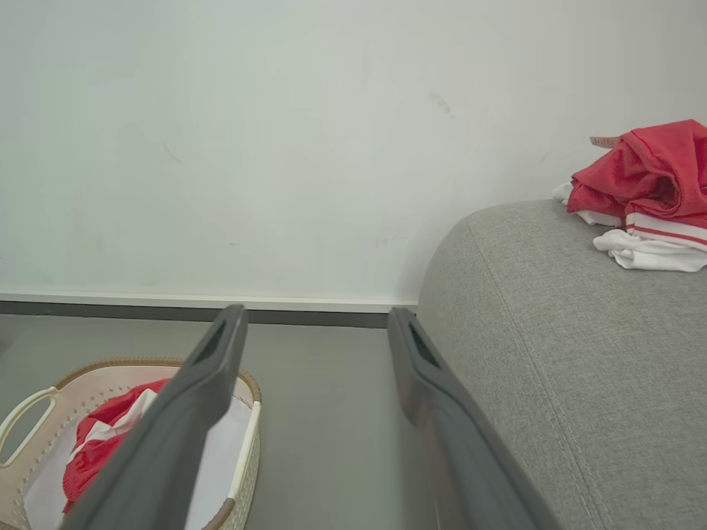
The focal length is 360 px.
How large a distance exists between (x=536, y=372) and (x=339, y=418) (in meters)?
0.398

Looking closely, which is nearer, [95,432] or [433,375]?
[433,375]

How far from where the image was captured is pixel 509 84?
52.3 cm

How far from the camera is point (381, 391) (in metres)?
0.630

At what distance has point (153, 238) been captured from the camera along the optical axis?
2.185 ft

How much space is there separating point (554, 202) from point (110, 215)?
2.377 feet

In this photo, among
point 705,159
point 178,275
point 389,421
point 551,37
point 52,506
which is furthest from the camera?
point 178,275

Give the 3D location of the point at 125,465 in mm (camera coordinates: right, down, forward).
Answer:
(-40, 35, 56)

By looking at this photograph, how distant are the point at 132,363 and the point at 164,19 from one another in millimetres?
486

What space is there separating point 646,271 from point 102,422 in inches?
23.46

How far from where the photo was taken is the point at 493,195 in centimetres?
60.5

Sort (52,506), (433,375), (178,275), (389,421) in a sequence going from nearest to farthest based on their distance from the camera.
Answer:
(433,375) → (52,506) → (389,421) → (178,275)

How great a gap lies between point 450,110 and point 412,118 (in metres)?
0.053

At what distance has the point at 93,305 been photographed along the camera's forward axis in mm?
756

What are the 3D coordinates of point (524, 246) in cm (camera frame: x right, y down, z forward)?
(16.9, -1.7, 37.3)

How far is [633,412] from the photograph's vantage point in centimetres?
21.2

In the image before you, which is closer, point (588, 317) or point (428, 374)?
point (428, 374)

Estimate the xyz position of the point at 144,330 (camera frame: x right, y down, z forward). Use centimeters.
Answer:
(-46.3, 14.4, 74.3)

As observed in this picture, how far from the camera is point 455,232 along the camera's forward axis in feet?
1.585

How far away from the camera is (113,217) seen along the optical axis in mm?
645

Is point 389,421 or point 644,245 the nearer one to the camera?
point 644,245

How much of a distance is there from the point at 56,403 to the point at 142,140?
42.1 centimetres

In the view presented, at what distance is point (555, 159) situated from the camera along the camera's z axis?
57.3cm
